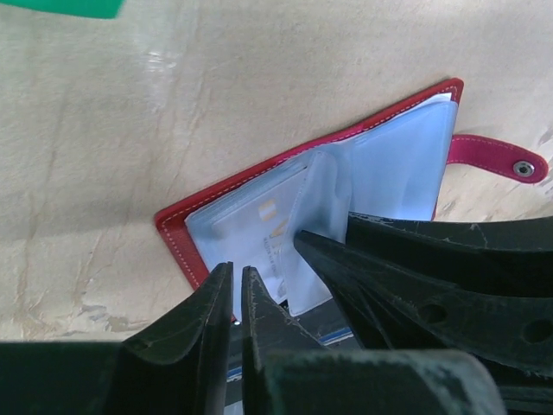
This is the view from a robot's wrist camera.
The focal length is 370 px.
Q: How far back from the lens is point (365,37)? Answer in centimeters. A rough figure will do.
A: About 15 cm from the camera.
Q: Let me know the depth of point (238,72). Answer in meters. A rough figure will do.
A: Somewhere near 0.13 m.
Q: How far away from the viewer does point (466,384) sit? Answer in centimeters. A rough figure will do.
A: The camera is 3 cm from point (466,384).
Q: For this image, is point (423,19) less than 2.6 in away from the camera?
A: no
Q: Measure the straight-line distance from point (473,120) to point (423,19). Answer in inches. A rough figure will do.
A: My estimate is 3 in.
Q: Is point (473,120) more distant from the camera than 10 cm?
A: yes
